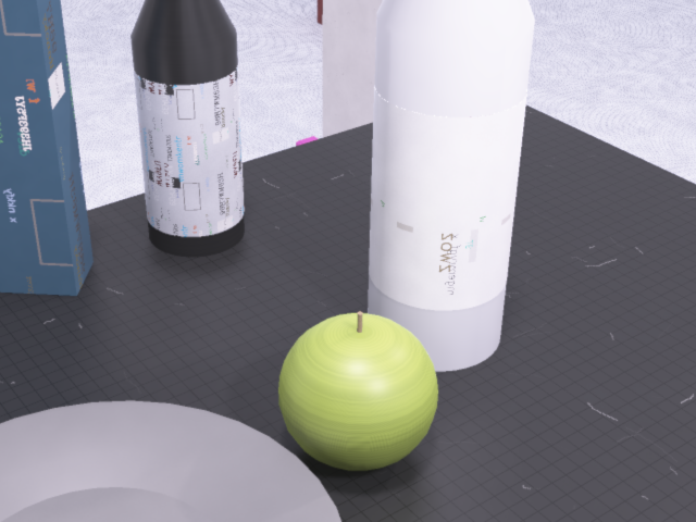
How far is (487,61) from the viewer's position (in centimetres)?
50.8

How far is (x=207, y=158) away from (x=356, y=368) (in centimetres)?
21.9

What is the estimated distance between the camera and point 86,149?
113.10 inches

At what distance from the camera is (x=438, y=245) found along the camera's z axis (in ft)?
1.830

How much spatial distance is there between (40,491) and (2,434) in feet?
0.120

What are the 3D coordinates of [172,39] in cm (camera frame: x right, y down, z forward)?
(-9.9, -12.5, 62.3)

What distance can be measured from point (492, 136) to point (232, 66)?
19.0cm

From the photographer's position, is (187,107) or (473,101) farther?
(187,107)

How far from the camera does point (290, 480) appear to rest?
50.3 centimetres

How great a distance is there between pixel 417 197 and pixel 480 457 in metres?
0.131

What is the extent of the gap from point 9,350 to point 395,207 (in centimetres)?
23.1

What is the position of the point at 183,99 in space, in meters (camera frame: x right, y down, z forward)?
(-0.096, -0.094, 0.639)

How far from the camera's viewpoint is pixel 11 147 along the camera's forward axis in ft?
1.985

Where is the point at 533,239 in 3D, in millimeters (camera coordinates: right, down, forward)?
(121, -14, 721)

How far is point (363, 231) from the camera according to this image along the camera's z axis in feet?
2.385

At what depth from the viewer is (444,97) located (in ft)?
1.692

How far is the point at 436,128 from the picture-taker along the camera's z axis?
0.525m

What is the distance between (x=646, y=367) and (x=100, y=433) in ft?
0.963

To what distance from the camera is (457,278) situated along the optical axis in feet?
1.866

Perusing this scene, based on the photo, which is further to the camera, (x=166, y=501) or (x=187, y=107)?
(x=187, y=107)
